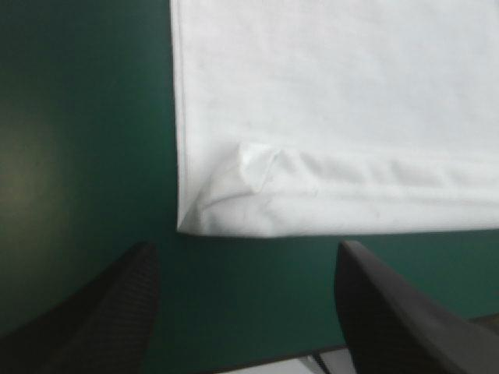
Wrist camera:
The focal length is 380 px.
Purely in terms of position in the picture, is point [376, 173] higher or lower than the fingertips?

Higher.

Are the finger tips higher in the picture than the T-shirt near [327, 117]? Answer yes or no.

No.

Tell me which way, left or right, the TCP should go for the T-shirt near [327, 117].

Right.

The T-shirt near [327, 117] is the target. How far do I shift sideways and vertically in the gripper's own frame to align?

3.5 cm to the right, 3.3 cm up.

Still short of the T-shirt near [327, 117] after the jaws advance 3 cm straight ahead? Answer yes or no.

Yes.

